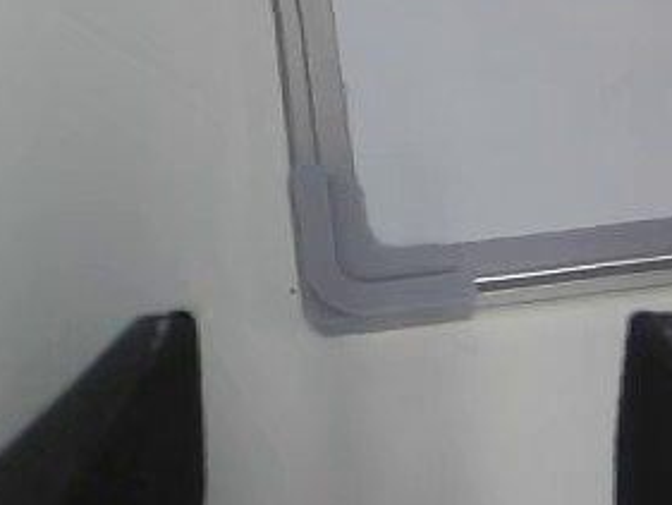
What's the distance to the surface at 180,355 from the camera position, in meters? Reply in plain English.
The range from the camera to the surface at 180,355 is 0.110 meters.
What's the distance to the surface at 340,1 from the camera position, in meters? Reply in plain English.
The range from the camera to the surface at 340,1 is 0.358 meters.
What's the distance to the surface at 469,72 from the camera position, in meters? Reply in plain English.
The range from the camera to the surface at 469,72 is 0.349 meters.
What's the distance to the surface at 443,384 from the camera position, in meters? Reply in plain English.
The range from the camera to the surface at 443,384 is 0.322 meters.
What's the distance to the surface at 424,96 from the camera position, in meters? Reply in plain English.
The range from the camera to the surface at 424,96 is 0.346 meters.
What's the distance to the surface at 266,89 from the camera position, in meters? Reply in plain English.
The range from the camera to the surface at 266,89 is 0.350 meters.
